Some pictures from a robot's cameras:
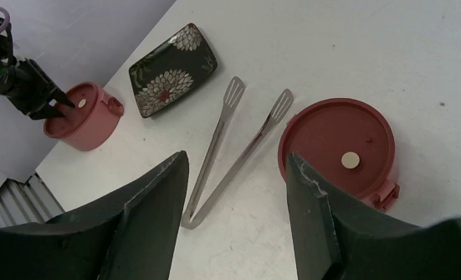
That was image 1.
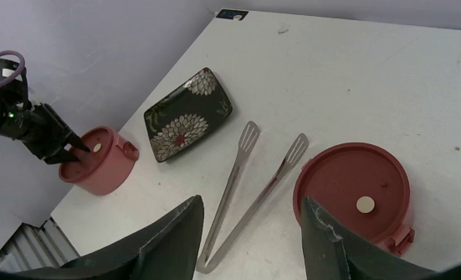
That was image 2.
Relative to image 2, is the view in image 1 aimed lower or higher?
Lower.
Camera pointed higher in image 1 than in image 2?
No.
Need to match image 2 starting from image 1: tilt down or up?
Up.
